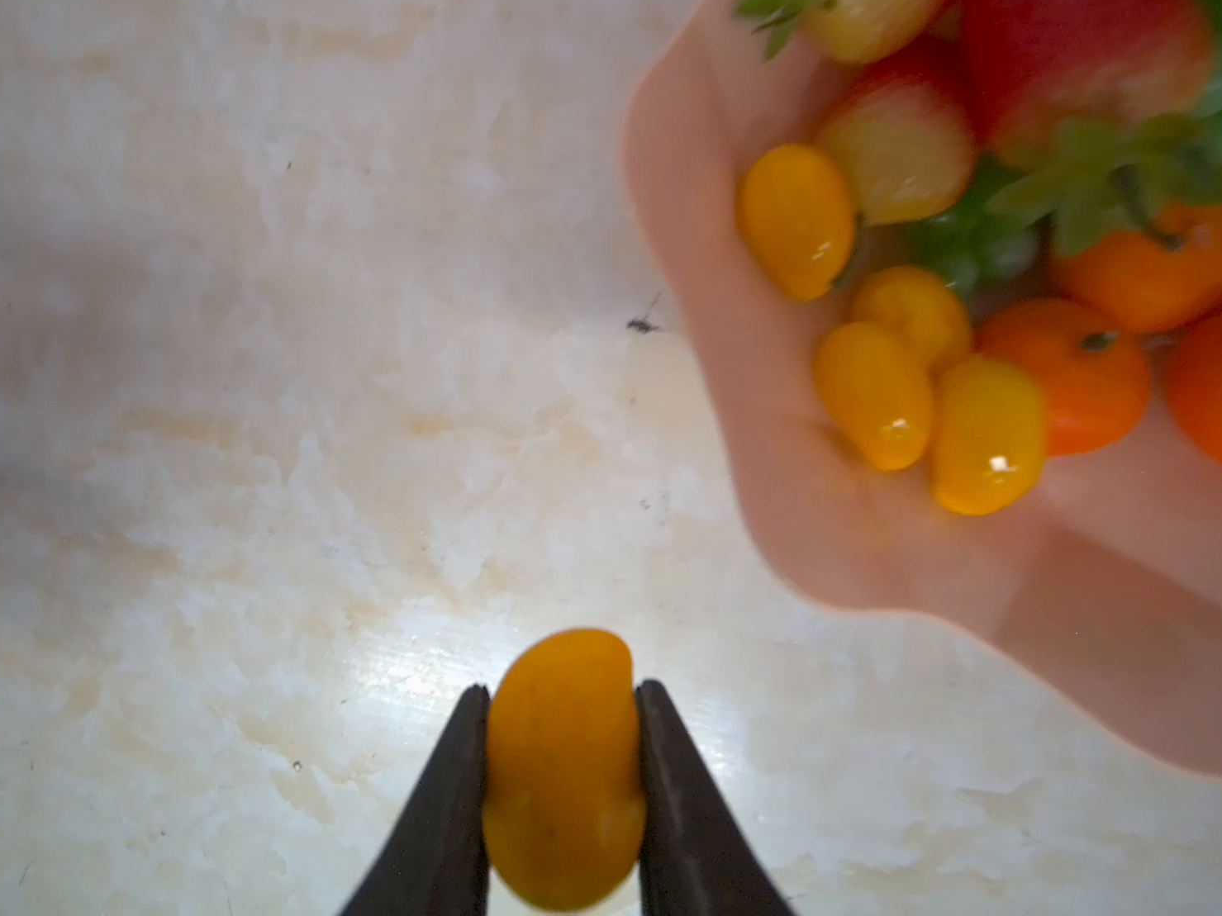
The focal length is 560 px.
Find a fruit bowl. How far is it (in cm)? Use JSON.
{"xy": [1167, 580], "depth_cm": 14.6}
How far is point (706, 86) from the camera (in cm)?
14.4
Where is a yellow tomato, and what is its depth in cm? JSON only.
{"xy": [797, 205], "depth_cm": 14.7}
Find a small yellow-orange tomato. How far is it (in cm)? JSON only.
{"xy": [991, 439], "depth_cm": 14.1}
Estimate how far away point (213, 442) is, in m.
0.214
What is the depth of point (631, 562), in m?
0.200
